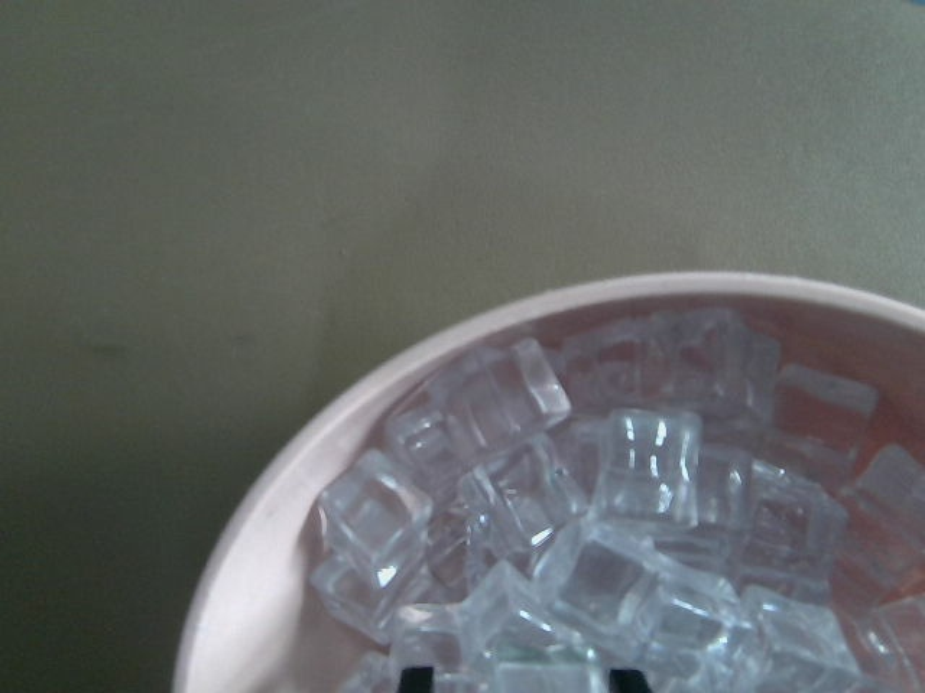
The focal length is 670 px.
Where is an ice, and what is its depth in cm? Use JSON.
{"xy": [377, 513], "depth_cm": 16.7}
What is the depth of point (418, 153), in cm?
21.0
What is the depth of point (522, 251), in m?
0.212
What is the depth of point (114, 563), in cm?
24.0
